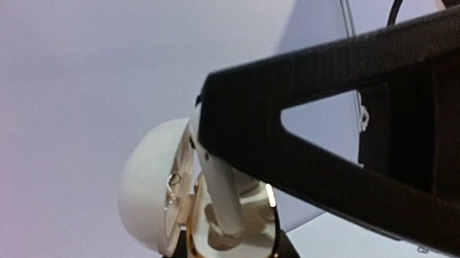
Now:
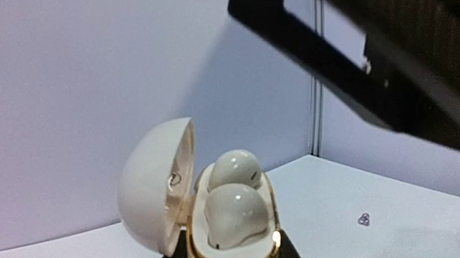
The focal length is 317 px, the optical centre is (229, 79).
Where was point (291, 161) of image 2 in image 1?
hidden
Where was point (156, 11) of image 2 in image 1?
[195, 71]
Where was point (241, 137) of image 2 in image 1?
hidden
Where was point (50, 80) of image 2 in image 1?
[101, 146]
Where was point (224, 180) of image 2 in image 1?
moved
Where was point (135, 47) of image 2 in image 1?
[179, 108]
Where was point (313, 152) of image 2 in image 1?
hidden
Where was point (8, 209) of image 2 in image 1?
out of view
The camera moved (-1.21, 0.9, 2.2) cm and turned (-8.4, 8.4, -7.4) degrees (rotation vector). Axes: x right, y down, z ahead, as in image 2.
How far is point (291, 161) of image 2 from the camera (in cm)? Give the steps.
Same point in image 1: hidden, so can't triangulate
Estimated depth ≈ 99.3 cm
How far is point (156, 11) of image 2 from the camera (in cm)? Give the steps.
Same point in image 1: (195, 71)
Lens distortion: small
Corrected for the turn = (195, 71) rotated by (8.4, -8.4, 7.4) degrees = (150, 16)
Disparity in x = 150 − 156 = -6 px, too small to triangulate
Estimated depth ≈ 63.9 cm
